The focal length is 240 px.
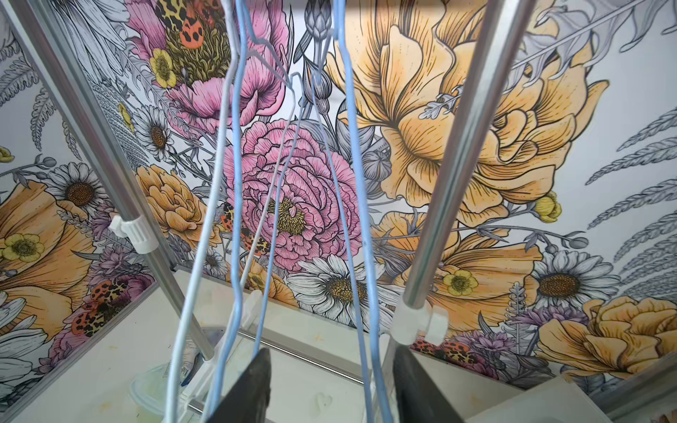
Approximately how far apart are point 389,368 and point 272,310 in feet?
1.513

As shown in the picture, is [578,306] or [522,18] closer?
[522,18]

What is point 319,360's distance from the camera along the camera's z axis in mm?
577

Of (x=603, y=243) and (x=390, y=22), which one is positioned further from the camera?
(x=603, y=243)

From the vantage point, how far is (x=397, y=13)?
290 mm

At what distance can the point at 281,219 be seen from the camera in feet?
1.779

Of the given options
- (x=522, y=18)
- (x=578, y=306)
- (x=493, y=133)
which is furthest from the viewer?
(x=578, y=306)

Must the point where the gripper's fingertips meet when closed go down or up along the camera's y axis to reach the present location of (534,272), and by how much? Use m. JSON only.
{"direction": "down", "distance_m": 0.029}

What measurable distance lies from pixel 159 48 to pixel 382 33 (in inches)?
15.68

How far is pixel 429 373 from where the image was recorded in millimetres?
568

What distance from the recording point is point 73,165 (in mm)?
539

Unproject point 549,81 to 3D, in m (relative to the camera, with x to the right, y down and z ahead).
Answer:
(0.250, -0.150, 0.273)

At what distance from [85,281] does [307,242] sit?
600 millimetres

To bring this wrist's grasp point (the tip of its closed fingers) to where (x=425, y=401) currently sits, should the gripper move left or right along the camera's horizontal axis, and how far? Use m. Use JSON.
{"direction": "right", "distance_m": 0.025}

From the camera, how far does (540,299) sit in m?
0.421

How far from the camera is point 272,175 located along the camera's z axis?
0.488m

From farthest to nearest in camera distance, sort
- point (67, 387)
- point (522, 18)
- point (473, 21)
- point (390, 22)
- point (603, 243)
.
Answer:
point (67, 387), point (603, 243), point (390, 22), point (473, 21), point (522, 18)

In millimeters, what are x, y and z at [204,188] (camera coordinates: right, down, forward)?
(-310, -74, 575)

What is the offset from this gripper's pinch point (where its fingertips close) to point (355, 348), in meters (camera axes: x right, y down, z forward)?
(0.059, 0.253, 0.510)

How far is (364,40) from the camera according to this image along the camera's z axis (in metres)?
0.315

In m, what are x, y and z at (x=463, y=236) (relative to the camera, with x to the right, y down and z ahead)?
(0.226, 0.025, 0.410)

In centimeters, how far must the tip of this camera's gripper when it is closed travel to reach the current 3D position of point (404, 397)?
2.9

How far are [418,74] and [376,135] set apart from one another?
0.304 ft

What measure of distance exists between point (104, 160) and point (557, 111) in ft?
1.760

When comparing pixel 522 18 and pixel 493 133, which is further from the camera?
pixel 493 133

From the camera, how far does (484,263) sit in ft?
1.382

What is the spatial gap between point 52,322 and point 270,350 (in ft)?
1.738
